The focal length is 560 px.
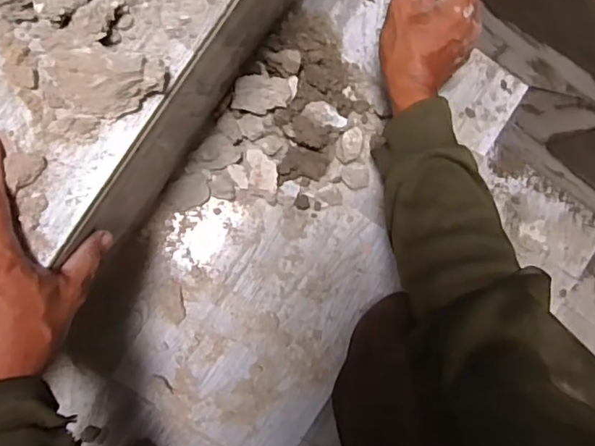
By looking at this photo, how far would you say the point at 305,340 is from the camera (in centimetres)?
56.9

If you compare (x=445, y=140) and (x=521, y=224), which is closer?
(x=445, y=140)

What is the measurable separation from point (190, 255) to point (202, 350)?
0.320 ft

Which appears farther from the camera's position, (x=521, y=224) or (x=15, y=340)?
(x=521, y=224)

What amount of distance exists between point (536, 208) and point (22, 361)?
68.2cm

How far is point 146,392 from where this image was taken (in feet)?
1.814

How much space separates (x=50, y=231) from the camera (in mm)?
373

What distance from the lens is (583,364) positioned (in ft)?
1.040

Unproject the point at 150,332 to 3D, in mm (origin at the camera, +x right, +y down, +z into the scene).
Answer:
(-146, 110, 556)

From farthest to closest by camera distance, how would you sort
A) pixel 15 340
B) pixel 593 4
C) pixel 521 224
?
1. pixel 521 224
2. pixel 593 4
3. pixel 15 340

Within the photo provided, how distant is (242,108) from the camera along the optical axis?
548 mm

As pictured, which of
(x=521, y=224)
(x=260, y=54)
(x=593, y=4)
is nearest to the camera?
(x=593, y=4)

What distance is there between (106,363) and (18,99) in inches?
11.00

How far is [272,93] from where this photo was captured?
53.9 cm

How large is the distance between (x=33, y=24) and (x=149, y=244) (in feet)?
0.787

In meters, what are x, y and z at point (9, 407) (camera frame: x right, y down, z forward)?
(-0.166, 0.107, 0.323)

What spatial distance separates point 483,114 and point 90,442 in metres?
0.521

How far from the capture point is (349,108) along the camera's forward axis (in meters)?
0.569

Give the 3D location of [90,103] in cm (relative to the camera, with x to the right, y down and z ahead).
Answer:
(-13.3, -7.7, 36.7)

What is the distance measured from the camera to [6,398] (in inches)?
12.76

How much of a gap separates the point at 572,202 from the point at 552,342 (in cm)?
52.6

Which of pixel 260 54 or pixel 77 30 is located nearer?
pixel 77 30

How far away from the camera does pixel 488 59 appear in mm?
589
